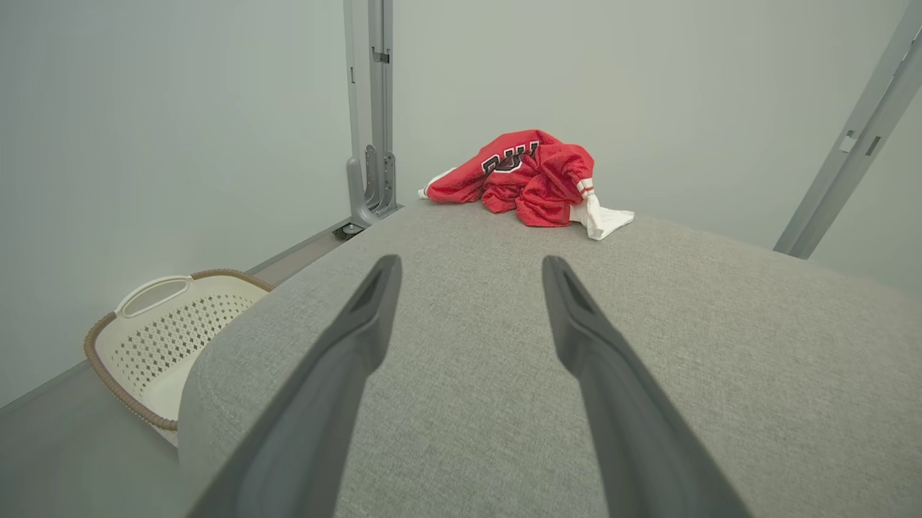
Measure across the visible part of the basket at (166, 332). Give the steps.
Physical size ~ 24.2 cm
Endpoints: (122, 403), (204, 271)
Apparent size = sqrt((204 - 122)**2 + (403 - 271)**2) = 155 px
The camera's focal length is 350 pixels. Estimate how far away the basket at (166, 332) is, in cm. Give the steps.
Distance = focal length * physical size / apparent size = 350 * 24.2 / 155 = 54.6 cm
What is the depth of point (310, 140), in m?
0.773
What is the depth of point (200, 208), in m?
0.606
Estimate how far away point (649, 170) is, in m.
0.753
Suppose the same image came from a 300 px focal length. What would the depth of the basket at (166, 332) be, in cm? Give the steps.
Distance = focal length * physical size / apparent size = 300 * 24.2 / 155 = 46.8 cm
